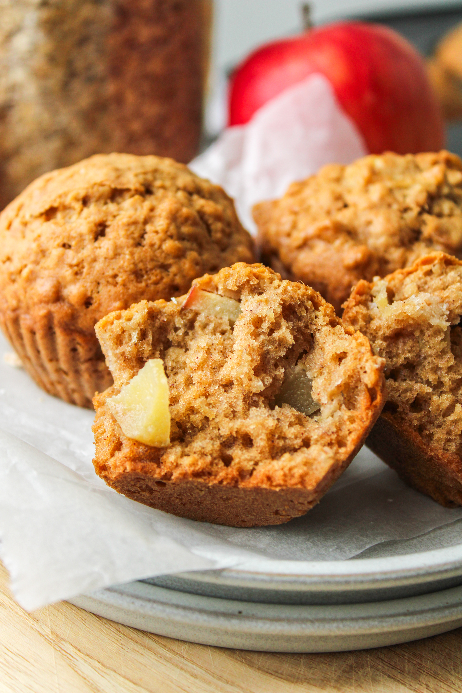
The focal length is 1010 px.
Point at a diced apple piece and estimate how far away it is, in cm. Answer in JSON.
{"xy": [145, 406], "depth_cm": 21.6}
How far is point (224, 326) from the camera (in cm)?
22.7
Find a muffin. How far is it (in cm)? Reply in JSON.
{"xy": [233, 400], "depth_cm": 22.0}
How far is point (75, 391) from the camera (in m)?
0.268
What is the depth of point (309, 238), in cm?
26.6
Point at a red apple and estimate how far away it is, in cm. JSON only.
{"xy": [353, 79], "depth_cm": 38.0}
